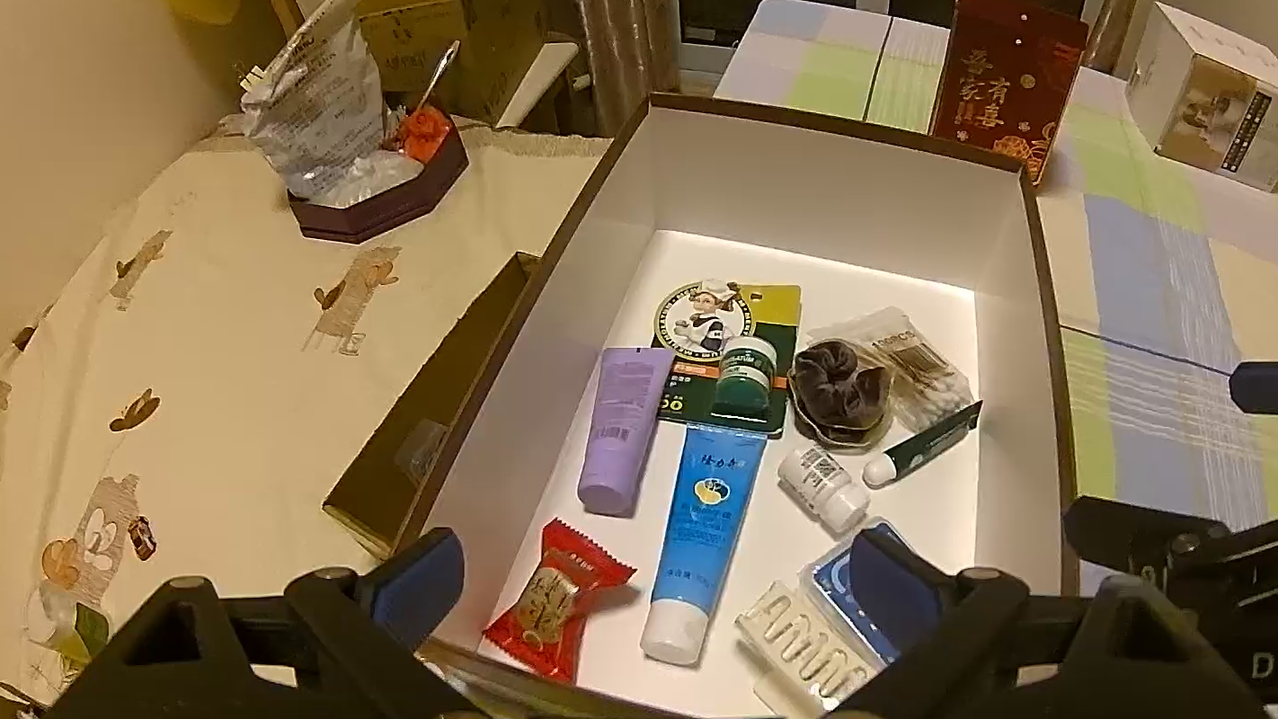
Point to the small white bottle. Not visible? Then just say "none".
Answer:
x=821, y=485
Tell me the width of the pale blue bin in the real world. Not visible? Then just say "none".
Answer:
none
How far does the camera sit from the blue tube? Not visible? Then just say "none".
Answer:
It's about 33 centimeters away.
